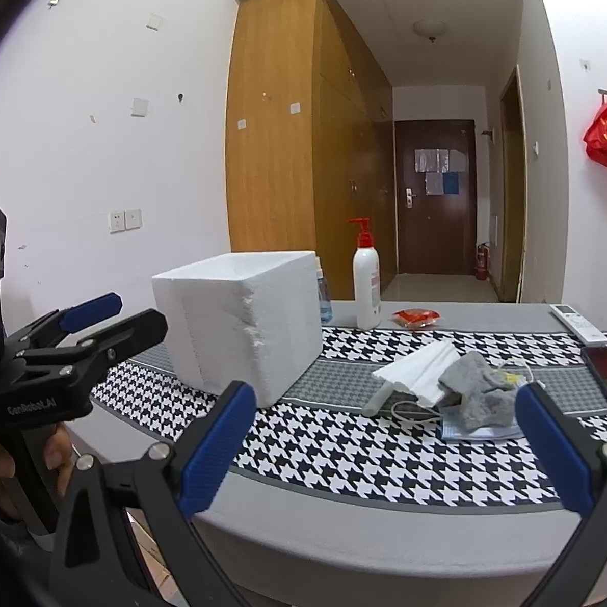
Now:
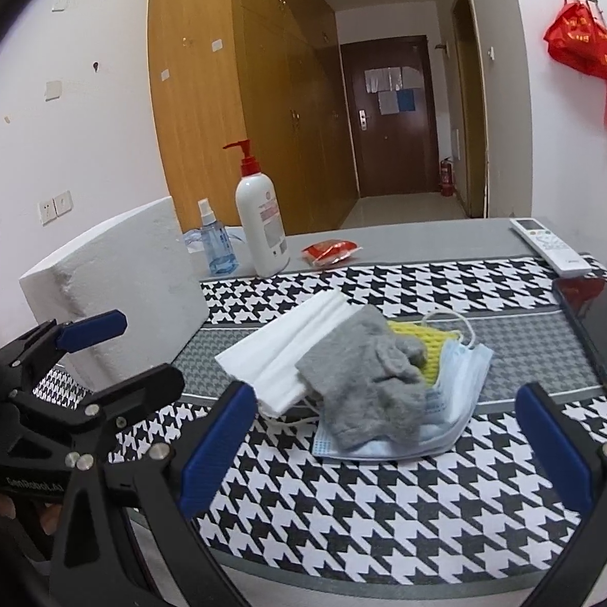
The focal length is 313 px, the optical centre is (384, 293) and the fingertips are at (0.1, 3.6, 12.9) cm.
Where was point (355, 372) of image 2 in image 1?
[474, 385]
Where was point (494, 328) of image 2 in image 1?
[543, 376]
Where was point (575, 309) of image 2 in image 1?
[597, 366]
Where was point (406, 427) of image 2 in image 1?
[508, 413]
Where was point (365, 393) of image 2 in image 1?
[478, 398]
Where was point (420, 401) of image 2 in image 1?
[516, 398]
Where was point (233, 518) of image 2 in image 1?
[386, 478]
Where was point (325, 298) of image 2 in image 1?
[443, 345]
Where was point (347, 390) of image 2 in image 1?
[471, 394]
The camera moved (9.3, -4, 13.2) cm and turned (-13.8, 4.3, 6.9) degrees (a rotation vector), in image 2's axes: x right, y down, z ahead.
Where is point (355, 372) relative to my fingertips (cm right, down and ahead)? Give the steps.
Same point in image 1: (474, 385)
Lens distortion: too large to triangulate
Estimated depth ≈ 18.9 cm
Right of the camera = (x − centre x) × depth / focal length = (355 − 384) × 18.9 / 313 = -1.8 cm
Down from the camera = (y − centre y) × depth / focal length = (372 − 293) × 18.9 / 313 = 4.8 cm
Offset = (right, down, depth) − fingertips = (-1.8, 4.8, 18.9) − (0.1, 3.6, 12.9) = (-1.9, 1.2, 6.0) cm
Between the fingers? no
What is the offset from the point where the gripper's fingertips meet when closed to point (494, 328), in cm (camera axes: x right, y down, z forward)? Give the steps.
Same point in image 1: (543, 376)
Lens distortion: too large to triangulate
Estimated depth ≈ 27.9 cm
Right of the camera ≈ 10.3 cm
Down from the camera ≈ 3.3 cm
Offset = (right, down, depth) − fingertips = (10.3, 3.3, 27.9) − (0.1, 3.6, 12.9) = (10.2, -0.3, 15.0) cm
Between the fingers? no
